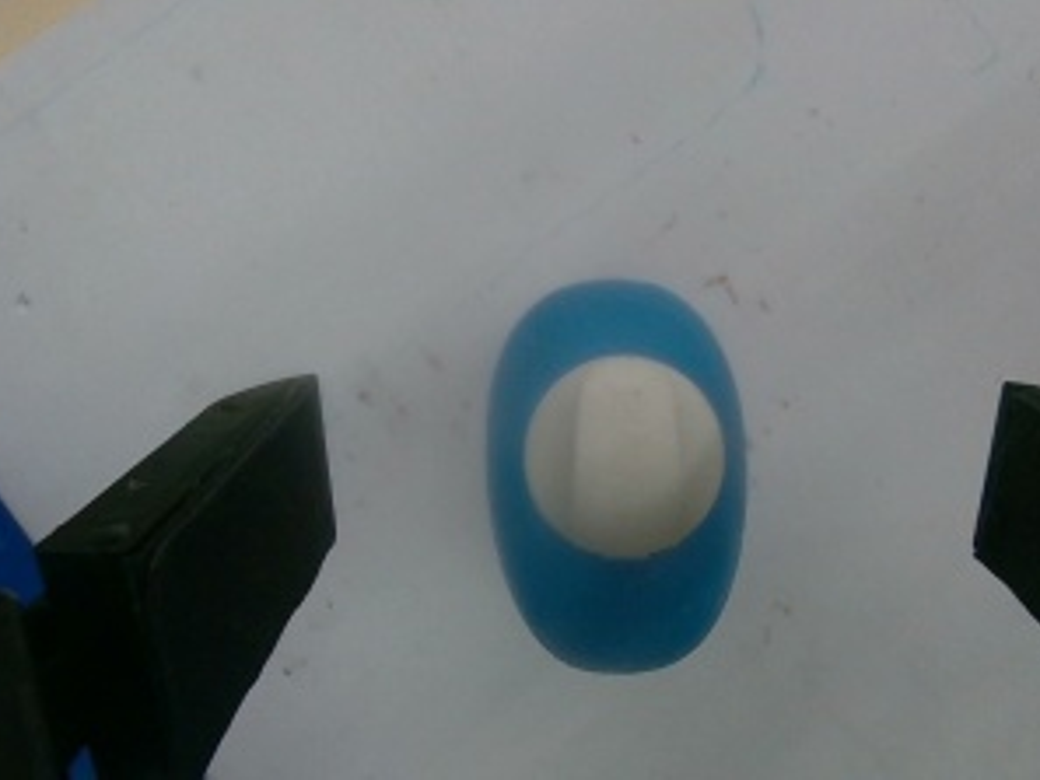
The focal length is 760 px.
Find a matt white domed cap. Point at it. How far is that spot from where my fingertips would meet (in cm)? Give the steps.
Where the fingertips would meet: pixel (639, 411), depth: about 11.4 cm
Matt white domed cap: pixel (621, 456), depth: about 11.6 cm
Ahead = object depth - fingertip depth = 11.6 - 11.4 = 0.2 cm
Right of the fingertips: about -0.3 cm
Down from the fingertips: about 0.7 cm
Total distance = sqrt(ahead^2 + right^2 + down^2) = sqrt(0.2^2 + (-0.3)^2 + 0.7^2) = 0.8 cm
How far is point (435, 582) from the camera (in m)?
0.309
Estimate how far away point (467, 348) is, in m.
0.315
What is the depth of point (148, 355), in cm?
31.6
